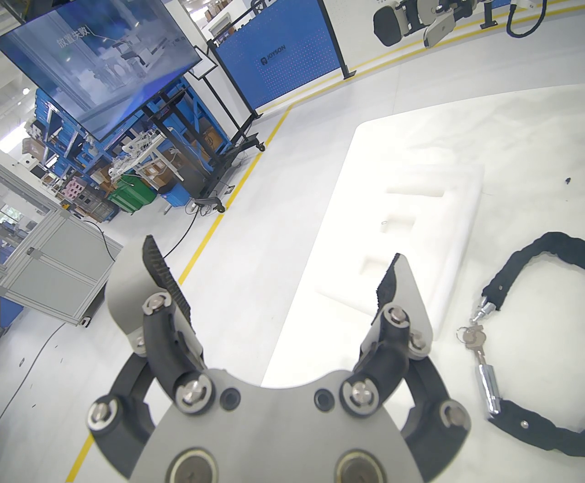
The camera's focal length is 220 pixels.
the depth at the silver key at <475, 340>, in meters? about 0.255 meters
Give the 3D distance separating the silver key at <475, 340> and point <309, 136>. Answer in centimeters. about 228.1 centimeters
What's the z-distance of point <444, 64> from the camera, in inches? about 69.2 inches
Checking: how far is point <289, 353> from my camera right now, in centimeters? about 35.7 centimeters
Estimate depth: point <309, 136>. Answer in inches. about 86.1 inches
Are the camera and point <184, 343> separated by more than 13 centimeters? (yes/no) no
